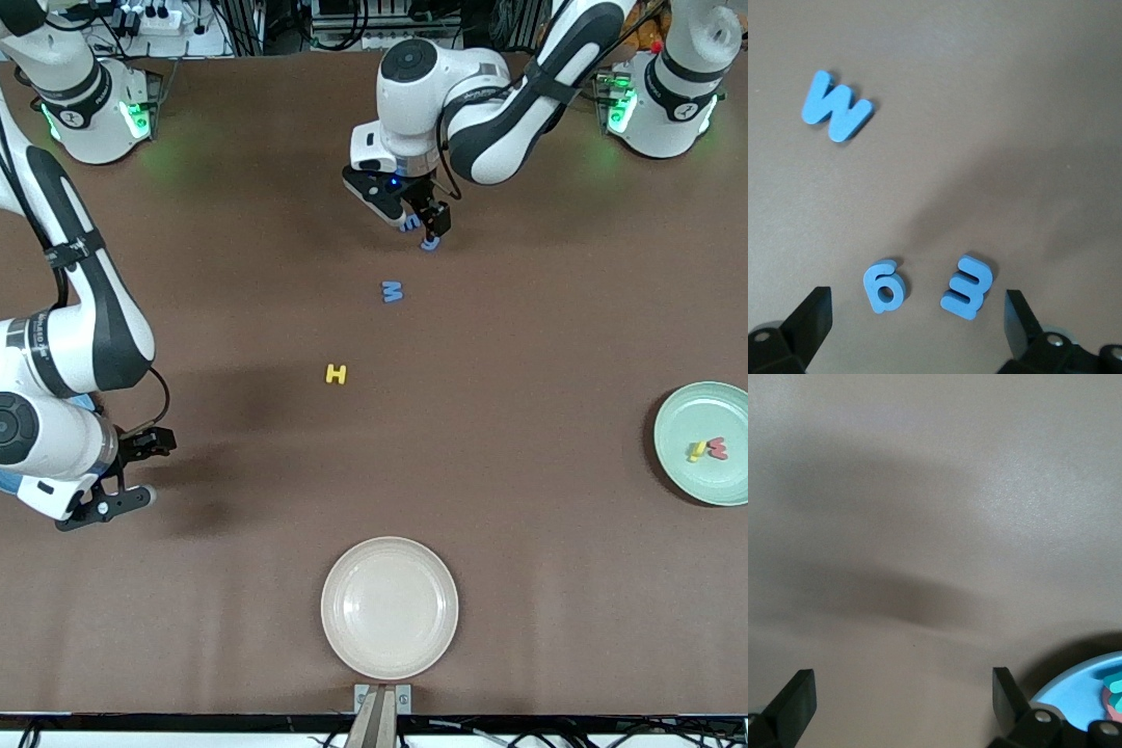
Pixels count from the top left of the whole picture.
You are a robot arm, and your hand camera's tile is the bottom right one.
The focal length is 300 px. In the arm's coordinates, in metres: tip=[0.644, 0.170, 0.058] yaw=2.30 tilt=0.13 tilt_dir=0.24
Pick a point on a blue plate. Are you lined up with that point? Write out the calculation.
Blue plate: at (1078, 701)
Going straight down, the gripper lands at: (913, 624)
Gap right in the picture ≈ 0.122 m
Gap up in the picture ≈ -0.057 m
Picture right, in the arm's axes = (cos(yaw), sin(yaw)) = (cos(2.30), sin(2.30)) = (-0.666, 0.746)
Picture up, in the arm's axes = (-sin(yaw), cos(yaw)) = (-0.746, -0.666)
Move = gap right · picture right + gap up · picture up = 0.122 · (-0.666, 0.746) + (-0.057) · (-0.746, -0.666) = (-0.039, 0.129) m
New position = tip + move = (0.644, 0.170) + (-0.039, 0.129) = (0.605, 0.299) m
Length of the move = √((-0.039)² + 0.129²) = 0.135 m
Lined up (within 0.02 m)? 0.135 ≥ 0.02, so no
